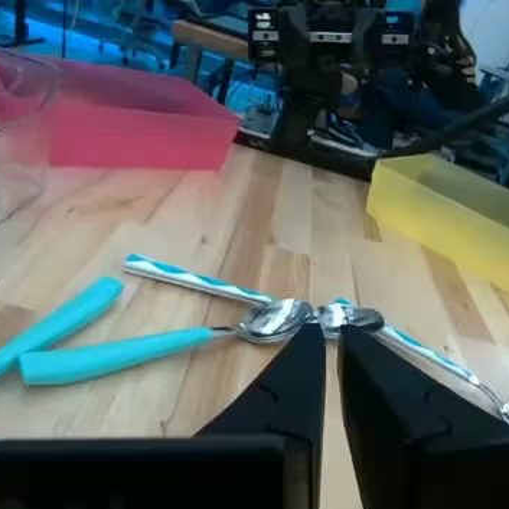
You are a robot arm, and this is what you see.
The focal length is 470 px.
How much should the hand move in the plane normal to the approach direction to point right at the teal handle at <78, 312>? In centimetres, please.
The gripper should go 14 centimetres left and 7 centimetres down.

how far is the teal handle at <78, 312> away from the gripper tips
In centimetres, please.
The teal handle at <78, 312> is 22 centimetres away.

